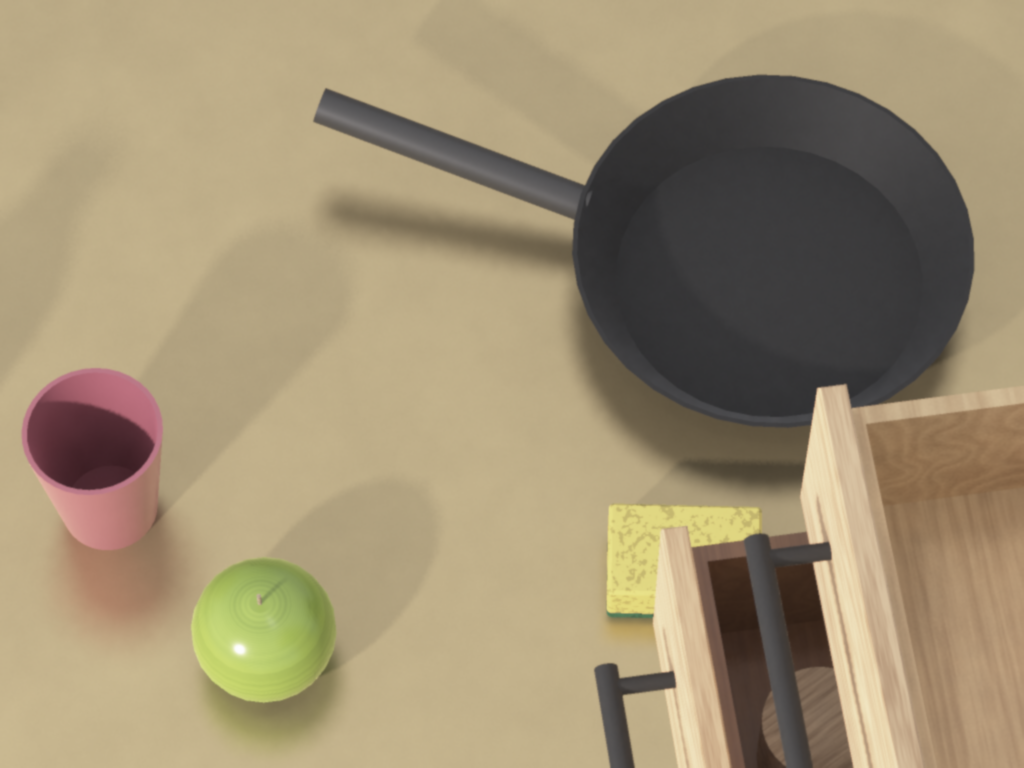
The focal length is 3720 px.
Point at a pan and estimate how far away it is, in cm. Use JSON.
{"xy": [745, 241], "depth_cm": 226.7}
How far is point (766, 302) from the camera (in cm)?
224.8
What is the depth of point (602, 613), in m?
2.161
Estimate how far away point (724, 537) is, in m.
2.143
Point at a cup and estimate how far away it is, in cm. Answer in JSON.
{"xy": [97, 453], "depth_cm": 218.7}
